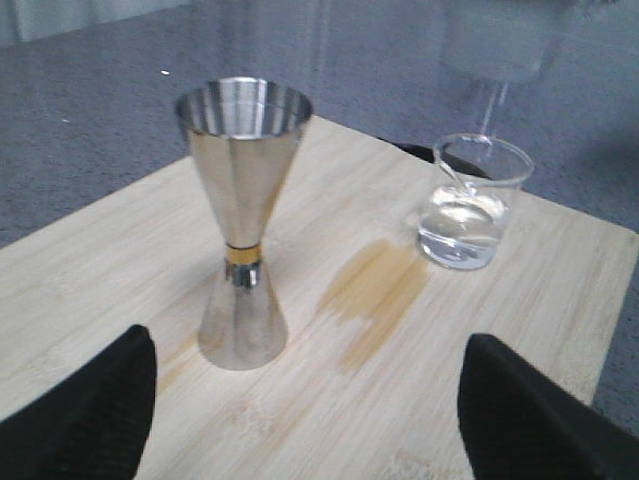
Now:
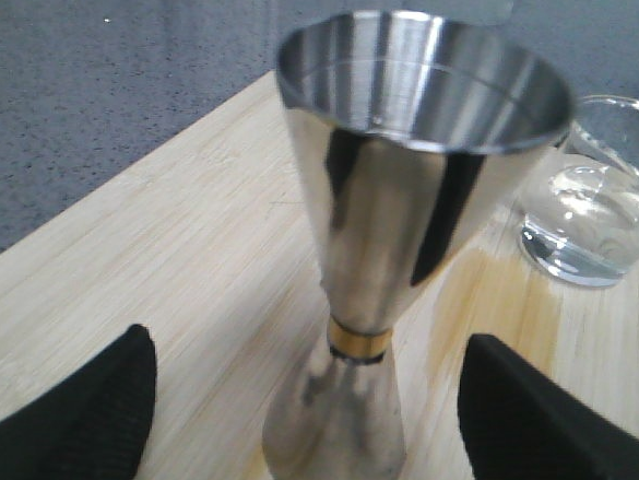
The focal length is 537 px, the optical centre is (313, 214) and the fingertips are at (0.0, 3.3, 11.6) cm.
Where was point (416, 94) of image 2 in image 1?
[255, 117]
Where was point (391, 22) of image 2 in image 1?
[240, 84]
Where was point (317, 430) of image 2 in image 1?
[224, 318]
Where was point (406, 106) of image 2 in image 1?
[250, 123]
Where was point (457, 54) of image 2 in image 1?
[273, 97]
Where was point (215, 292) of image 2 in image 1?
[192, 250]
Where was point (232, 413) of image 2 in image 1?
[182, 315]
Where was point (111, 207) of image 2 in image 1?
[136, 197]
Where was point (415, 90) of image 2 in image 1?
[256, 116]
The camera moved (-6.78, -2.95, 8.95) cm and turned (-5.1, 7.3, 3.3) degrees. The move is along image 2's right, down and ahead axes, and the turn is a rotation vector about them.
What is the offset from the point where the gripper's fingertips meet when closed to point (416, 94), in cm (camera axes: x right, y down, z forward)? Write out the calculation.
Same point in image 1: (255, 117)
Lens distortion: small
Without the rotation = (255, 117) rotated by (5.1, -7.3, -3.3) degrees = (175, 69)
Shift in x = 175 − 416 = -241 px
Pixels from centre = 175 − 313 = -138 px
Depth = (focal length × move right − pixels from centre × move ahead) / shift = (537 × (-6.78) − (-138) × 8.95) / (-241) = (-3640.86 − (-1235.1)) / (-241) = -2405.76 / (-241) = 10.0 cm
Right of the camera = (x − centre x) × depth / focal length = (416 − 313) × 10.0 / 537 = 1.9 cm
Down from the camera = (y − centre y) × depth / focal length = (94 − 214) × 10.0 / 537 = -2.2 cm
From the fingertips = (right, down, depth) − fingertips = (1.9, -2.2, 10.0) − (0.0, 3.3, 11.6) = (1.9, -5.5, -1.6) cm
Between the fingers? no
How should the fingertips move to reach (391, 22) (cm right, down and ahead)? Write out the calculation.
Same point in image 1: (240, 84)
Lens distortion: small
Without the rotation = (240, 84) rotated by (5.1, -7.3, -3.3) degrees = (156, 35)
Shift in x = 156 − 391 = -235 px
Pixels from centre = 156 − 313 = -157 px
Depth = (focal length × move right − pixels from centre × move ahead) / shift = (537 × (-6.78) − (-157) × 8.95) / (-235) = (-3640.86 − (-1405.15)) / (-235) = -2235.71 / (-235) = 9.5 cm
Right of the camera = (x − centre x) × depth / focal length = (391 − 313) × 9.5 / 537 = 1.4 cm
Down from the camera = (y − centre y) × depth / focal length = (22 − 214) × 9.5 / 537 = -3.4 cm
From the fingertips = (right, down, depth) − fingertips = (1.4, -3.4, 9.5) − (0.0, 3.3, 11.6) = (1.4, -6.7, -2.1) cm
Between the fingers? no
